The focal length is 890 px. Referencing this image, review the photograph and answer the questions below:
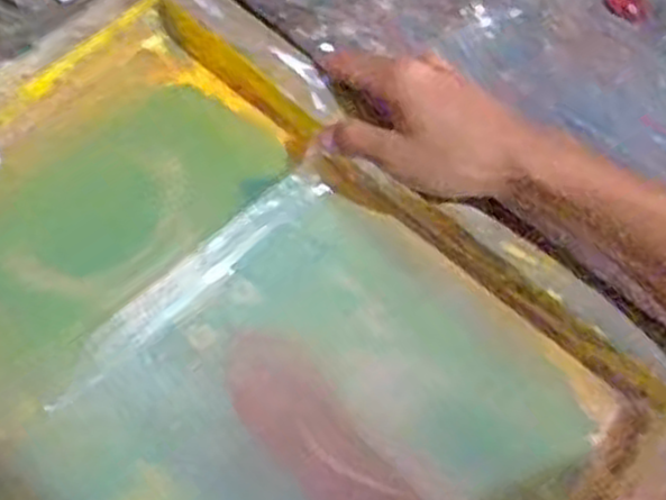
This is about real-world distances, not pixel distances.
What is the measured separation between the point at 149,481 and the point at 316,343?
0.373 feet

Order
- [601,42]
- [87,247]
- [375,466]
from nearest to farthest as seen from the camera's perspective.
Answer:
[375,466] → [87,247] → [601,42]

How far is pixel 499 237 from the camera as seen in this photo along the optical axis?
49.6 centimetres

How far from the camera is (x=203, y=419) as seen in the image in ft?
1.623

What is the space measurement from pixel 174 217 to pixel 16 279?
9.6 centimetres

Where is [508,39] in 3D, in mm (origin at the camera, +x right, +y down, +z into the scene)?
(121, -145, 596)

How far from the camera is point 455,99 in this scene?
0.484 metres

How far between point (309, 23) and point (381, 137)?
0.495 ft

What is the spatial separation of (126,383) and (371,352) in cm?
13.5

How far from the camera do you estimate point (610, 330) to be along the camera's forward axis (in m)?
0.476

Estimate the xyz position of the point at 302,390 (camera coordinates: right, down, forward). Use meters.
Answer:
(-0.016, 0.077, 0.503)

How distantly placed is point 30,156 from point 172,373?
0.161 m

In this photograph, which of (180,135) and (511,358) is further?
(180,135)

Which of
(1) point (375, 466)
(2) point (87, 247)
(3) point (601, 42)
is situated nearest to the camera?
(1) point (375, 466)

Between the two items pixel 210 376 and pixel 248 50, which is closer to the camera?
pixel 210 376

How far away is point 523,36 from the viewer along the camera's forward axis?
597 millimetres

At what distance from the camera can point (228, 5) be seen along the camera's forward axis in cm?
57.7

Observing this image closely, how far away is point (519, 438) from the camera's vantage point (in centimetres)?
48.8

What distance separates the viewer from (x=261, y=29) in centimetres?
56.9

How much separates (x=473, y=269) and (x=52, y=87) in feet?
0.924

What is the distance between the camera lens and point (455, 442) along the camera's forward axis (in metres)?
0.492

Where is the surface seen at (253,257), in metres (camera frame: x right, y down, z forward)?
(-0.046, 0.004, 0.519)

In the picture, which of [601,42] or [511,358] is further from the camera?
[601,42]
